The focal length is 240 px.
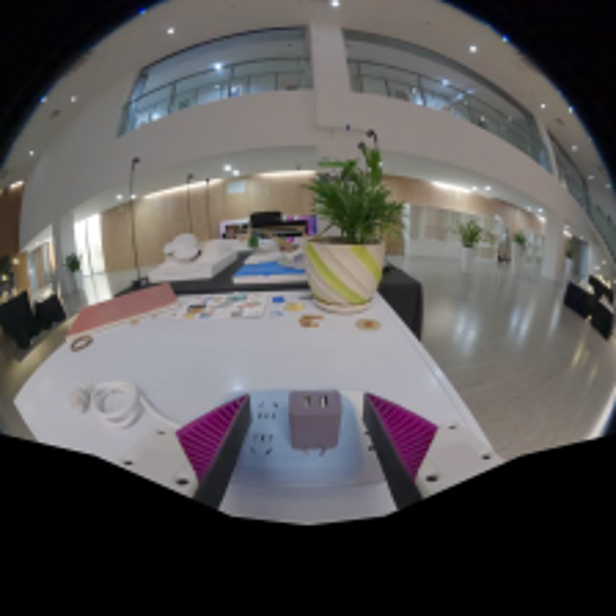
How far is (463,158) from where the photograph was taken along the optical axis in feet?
9.66

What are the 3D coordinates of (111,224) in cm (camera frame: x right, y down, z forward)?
(-557.6, -234.6, 470.1)

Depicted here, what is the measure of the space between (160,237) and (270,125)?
398.2 cm

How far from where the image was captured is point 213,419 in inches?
4.52

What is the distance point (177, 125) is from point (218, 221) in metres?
2.64

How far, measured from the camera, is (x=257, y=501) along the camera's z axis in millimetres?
145

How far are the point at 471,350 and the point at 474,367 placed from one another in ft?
0.82

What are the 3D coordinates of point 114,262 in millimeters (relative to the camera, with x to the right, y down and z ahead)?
(-5568, -1270, 5087)

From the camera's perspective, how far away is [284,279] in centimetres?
77.9

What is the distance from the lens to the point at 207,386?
0.29 metres

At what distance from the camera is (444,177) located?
4.02 meters

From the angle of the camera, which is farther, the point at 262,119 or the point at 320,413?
the point at 262,119

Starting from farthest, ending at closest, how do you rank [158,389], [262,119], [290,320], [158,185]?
[158,185], [262,119], [290,320], [158,389]

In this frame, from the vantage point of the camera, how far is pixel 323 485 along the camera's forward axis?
0.481 feet

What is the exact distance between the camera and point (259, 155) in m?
3.34

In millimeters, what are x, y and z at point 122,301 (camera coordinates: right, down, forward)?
(-591, -18, 593)

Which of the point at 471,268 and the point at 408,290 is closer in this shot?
the point at 408,290

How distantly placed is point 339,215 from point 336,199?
0.03 meters

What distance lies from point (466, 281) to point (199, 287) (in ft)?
14.01

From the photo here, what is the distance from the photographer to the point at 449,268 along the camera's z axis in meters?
4.50

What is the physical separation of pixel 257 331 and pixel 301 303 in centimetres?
16.0

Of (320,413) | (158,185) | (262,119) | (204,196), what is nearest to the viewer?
(320,413)

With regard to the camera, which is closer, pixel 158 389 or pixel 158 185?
pixel 158 389
